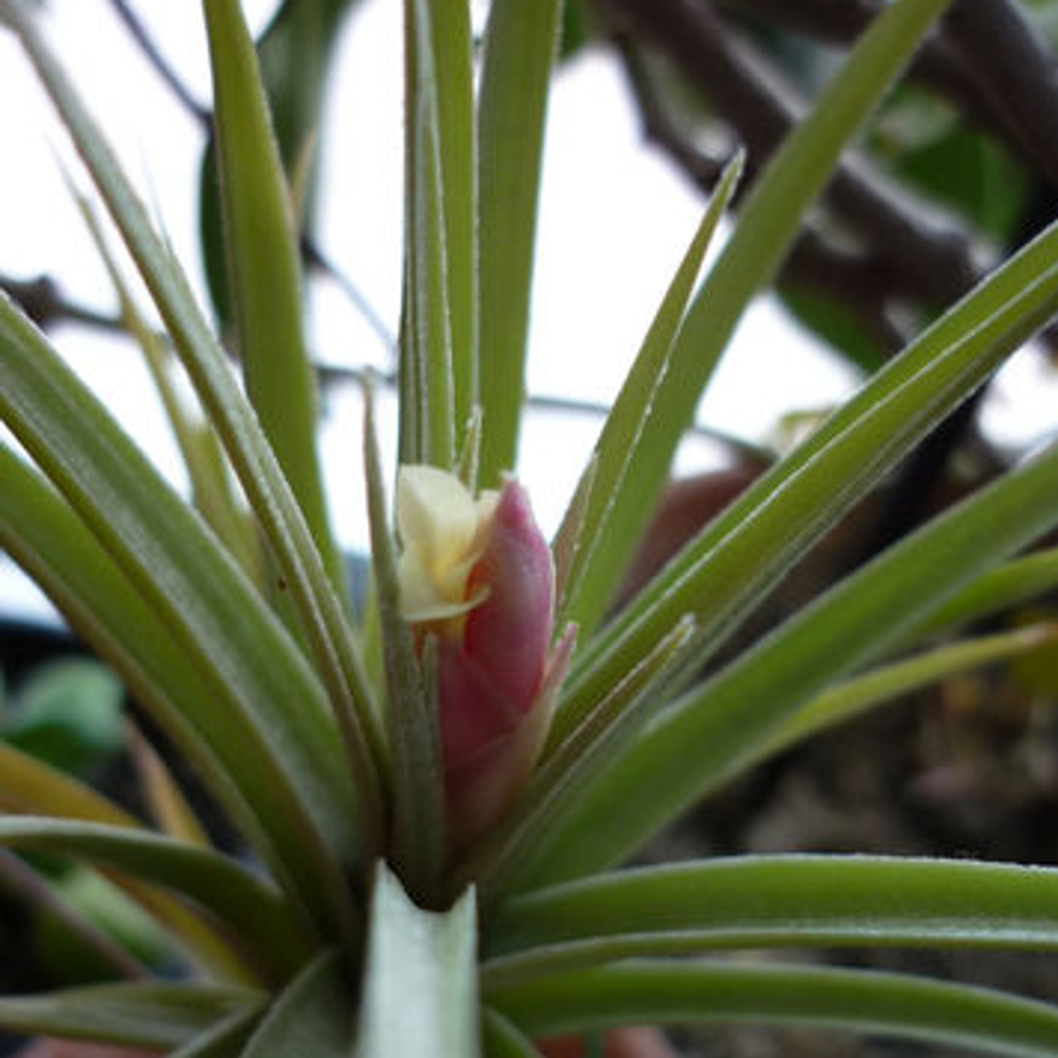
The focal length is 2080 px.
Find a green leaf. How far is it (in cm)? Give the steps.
Location: (402, 696)
Endpoints: (367, 405), (426, 893)
Size in pixels = sqrt((426 - 367)**2 + (893 - 405)**2) = 492 px
Real size ~ 4.5 cm
Depth = focal length * real size / size in pixels = 2080 * 4.5 / 492 = 19.0 cm
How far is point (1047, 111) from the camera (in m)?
0.245
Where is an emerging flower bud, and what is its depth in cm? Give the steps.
Location: (482, 634)
Endpoints: (450, 474), (500, 812)
Size in pixels = sqrt((500 - 450)**2 + (812 - 474)**2) = 342 px
Real size ~ 3.1 cm
Depth = focal length * real size / size in pixels = 2080 * 3.1 / 342 = 18.9 cm
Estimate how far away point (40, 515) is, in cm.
20.2
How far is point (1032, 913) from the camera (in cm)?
18.3
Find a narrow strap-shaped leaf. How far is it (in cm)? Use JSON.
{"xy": [423, 239], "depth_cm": 19.2}
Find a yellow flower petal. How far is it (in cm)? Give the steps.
Location: (438, 542)
Endpoints: (435, 619), (441, 471)
Size in pixels = sqrt((441 - 435)**2 + (619 - 471)**2) = 148 px
Real size ~ 1.3 cm
Depth = focal length * real size / size in pixels = 2080 * 1.3 / 148 = 18.3 cm
